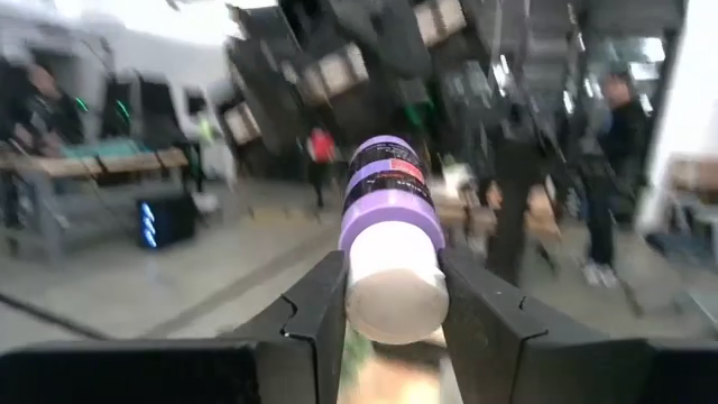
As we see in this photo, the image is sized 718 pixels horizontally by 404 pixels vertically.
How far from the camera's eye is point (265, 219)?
15.511ft

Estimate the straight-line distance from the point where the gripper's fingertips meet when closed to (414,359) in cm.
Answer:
60.4

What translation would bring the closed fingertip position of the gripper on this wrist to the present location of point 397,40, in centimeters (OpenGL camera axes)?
(1.1, 11.2, -9.5)

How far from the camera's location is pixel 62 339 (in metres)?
2.096

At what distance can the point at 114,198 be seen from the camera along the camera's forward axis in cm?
337.8

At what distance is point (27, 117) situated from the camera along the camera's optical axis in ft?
9.722

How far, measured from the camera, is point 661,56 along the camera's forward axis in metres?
3.405

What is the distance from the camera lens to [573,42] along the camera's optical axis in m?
3.387

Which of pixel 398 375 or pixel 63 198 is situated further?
pixel 63 198

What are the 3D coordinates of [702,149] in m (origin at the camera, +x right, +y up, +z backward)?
(3.108, 0.507, -3.270)

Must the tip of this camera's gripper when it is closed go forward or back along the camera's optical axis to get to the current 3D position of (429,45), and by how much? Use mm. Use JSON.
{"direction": "forward", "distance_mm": 110}

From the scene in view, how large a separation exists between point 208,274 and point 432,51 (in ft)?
10.552

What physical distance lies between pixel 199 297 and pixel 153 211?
50.01 inches

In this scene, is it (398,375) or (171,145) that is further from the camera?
(171,145)

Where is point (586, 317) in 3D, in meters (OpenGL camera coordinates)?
(1.559, -0.772, -2.493)

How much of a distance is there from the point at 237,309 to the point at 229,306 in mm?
63

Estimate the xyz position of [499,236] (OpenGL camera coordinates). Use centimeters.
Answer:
(21.7, -4.8, -56.9)

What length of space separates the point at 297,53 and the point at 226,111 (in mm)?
65

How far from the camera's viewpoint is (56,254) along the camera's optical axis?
3.012 meters

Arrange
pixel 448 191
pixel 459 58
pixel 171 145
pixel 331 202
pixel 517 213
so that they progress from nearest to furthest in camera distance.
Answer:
pixel 459 58 → pixel 517 213 → pixel 448 191 → pixel 171 145 → pixel 331 202

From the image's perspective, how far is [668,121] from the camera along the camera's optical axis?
3438mm

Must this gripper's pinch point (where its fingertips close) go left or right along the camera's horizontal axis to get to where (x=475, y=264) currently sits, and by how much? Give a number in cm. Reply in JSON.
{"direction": "right", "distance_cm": 1.9}

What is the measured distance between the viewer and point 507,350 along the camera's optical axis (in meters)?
0.063

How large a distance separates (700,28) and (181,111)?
540.1 centimetres

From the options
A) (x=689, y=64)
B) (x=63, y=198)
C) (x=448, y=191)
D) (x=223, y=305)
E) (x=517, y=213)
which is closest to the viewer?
(x=517, y=213)

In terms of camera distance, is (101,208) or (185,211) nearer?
(101,208)

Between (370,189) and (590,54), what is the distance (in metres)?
4.107
